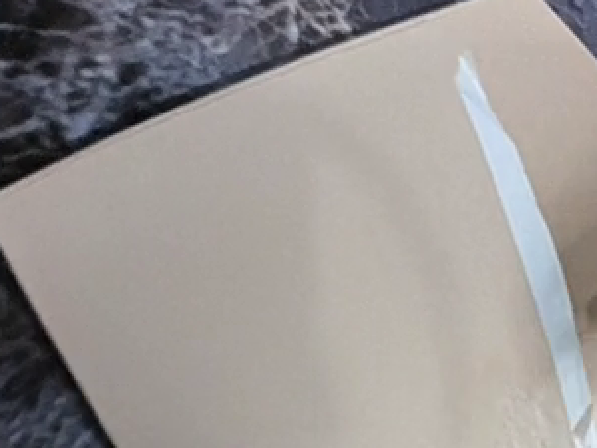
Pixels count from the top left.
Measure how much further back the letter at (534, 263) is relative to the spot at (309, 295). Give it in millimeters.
35
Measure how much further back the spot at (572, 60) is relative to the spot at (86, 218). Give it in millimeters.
81
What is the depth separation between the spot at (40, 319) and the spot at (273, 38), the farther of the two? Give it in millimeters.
31
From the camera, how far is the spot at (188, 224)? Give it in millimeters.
99
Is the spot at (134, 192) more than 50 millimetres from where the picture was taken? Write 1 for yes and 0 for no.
1
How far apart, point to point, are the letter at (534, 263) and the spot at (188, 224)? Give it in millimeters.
82
